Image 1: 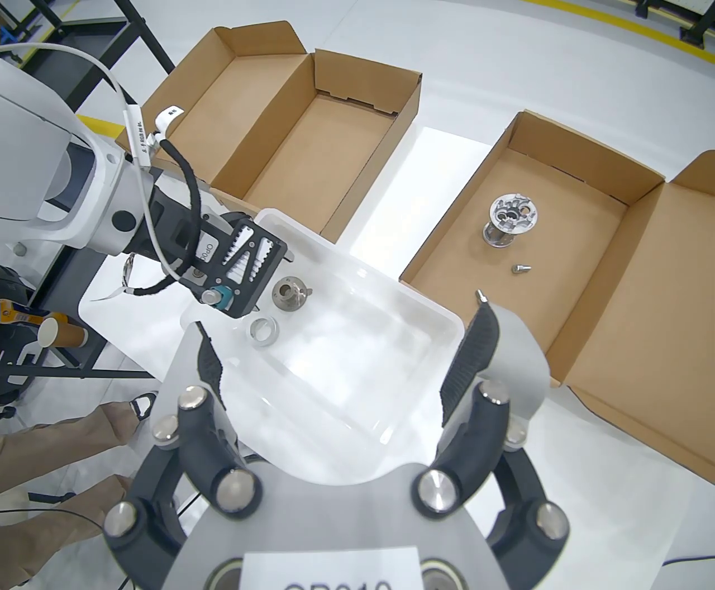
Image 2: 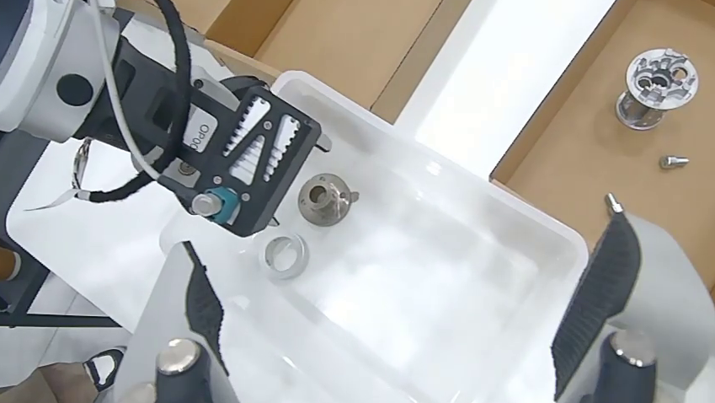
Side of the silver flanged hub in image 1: right.
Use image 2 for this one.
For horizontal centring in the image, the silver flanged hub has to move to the left.
